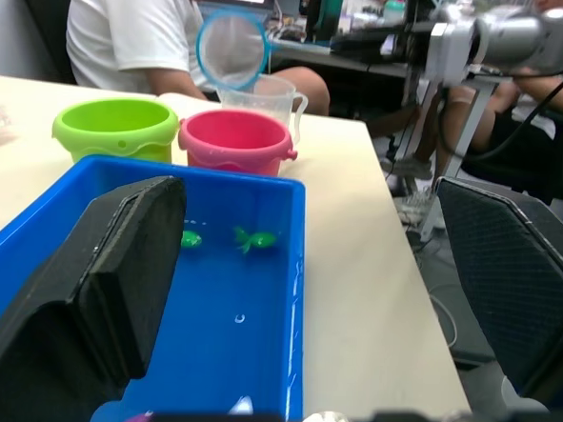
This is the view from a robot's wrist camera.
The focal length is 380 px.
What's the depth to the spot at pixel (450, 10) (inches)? 14.2 inches
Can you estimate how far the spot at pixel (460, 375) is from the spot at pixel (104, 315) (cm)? 32.3 centimetres
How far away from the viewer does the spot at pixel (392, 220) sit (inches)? 17.7 inches
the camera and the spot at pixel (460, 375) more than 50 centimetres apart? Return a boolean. false
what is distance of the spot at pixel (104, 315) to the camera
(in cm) 6.1 centimetres
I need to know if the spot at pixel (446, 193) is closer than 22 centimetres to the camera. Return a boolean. true
